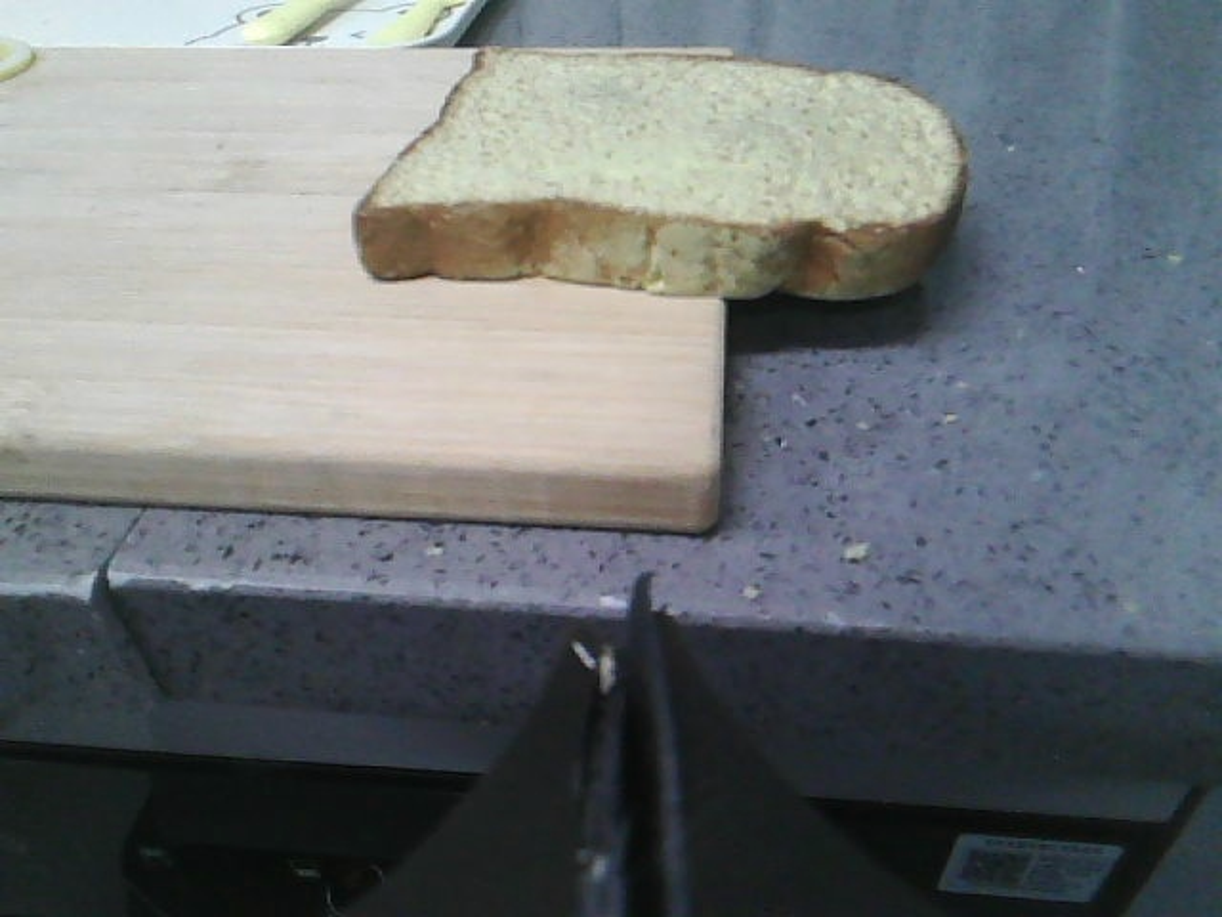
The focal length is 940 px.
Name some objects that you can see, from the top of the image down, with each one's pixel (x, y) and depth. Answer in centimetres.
- bread slice: [657, 172]; 23.1 cm
- wooden cutting board: [189, 314]; 21.9 cm

